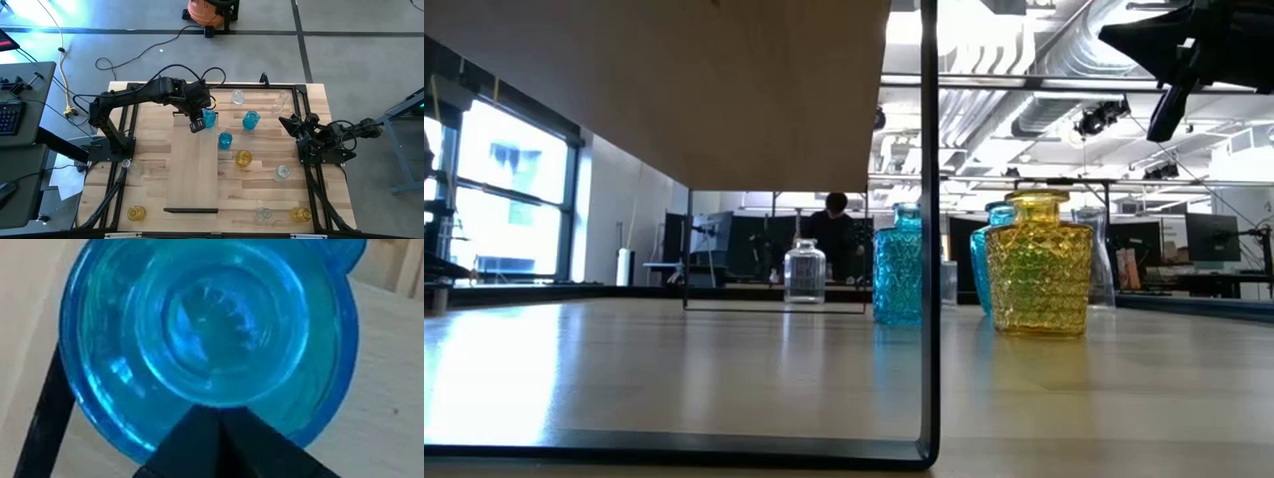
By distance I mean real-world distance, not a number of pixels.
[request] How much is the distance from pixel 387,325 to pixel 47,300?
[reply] Around 0.221 metres.
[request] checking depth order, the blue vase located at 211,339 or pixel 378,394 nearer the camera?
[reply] The blue vase located at 211,339.
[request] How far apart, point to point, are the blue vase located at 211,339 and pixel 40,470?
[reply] Around 0.075 metres.
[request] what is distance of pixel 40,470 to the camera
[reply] Around 0.158 metres.
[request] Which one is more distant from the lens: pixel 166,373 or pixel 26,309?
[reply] Pixel 26,309.
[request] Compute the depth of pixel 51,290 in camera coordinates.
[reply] Around 0.335 metres.
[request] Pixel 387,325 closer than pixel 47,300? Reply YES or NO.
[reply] YES.
